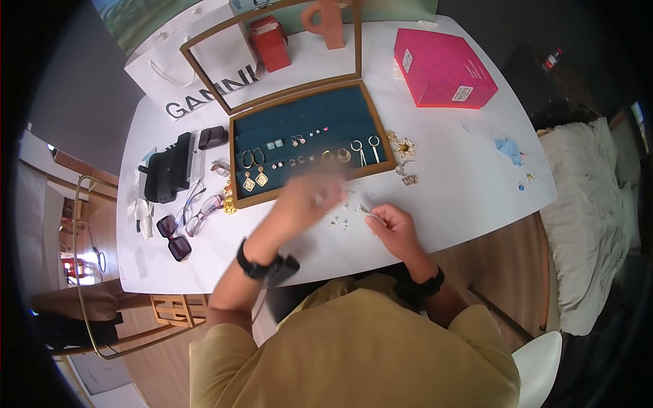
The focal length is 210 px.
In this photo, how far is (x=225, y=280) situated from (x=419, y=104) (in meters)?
0.57

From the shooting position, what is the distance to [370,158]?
1.405ft

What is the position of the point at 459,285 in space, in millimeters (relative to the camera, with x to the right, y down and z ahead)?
(750, 479, 1036)

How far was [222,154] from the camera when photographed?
0.47 metres

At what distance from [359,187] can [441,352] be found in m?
0.34

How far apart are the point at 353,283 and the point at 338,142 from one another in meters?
0.32

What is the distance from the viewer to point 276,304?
1.864 ft

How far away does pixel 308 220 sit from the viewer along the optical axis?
281mm

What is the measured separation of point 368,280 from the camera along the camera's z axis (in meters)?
0.46

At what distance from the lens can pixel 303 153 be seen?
429 millimetres

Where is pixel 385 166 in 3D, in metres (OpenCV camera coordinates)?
(0.100, -0.082, 0.411)

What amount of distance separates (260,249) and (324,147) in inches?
10.01

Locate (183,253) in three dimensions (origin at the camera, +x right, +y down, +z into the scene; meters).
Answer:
(-0.390, 0.119, 0.418)

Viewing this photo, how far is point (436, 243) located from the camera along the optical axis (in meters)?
0.41

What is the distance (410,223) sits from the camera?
35.0 centimetres

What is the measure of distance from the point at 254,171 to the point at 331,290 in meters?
0.32

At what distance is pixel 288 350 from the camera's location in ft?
0.74

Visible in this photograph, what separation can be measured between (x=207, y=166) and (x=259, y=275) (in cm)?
34.3
